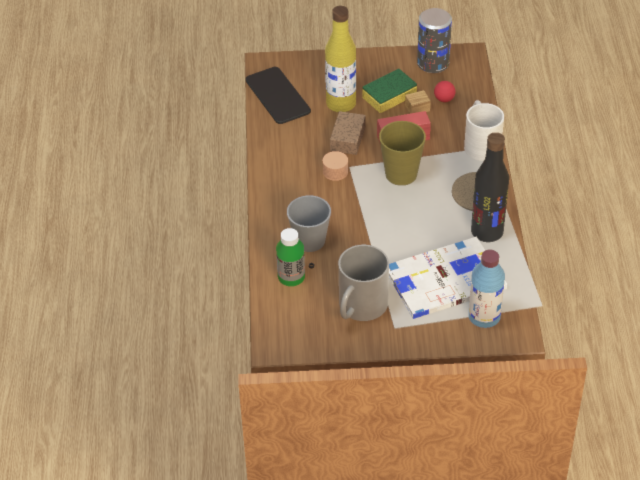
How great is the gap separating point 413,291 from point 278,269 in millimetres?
242

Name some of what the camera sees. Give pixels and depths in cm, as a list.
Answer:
- sponge [388, 90]: 294.0 cm
- mug [363, 283]: 249.9 cm

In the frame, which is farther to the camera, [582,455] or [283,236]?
[582,455]

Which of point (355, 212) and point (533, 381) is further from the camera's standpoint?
point (355, 212)

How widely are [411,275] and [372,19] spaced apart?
1823 millimetres

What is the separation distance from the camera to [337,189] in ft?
9.172

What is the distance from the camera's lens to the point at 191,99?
4080mm

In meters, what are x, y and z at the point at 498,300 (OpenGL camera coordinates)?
(0.303, -0.103, -2.513)

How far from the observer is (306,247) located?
8.781ft

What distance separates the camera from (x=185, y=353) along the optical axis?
11.382ft

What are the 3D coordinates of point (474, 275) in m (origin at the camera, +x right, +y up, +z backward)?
(0.260, -0.060, -2.489)

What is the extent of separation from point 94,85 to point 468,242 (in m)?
1.762

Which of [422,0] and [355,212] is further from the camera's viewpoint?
[422,0]

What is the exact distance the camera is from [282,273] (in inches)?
102.87

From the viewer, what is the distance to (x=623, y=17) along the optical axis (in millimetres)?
4292

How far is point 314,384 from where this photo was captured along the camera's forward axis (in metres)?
2.212

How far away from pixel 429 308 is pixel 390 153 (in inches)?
12.83

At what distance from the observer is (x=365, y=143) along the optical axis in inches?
113.41
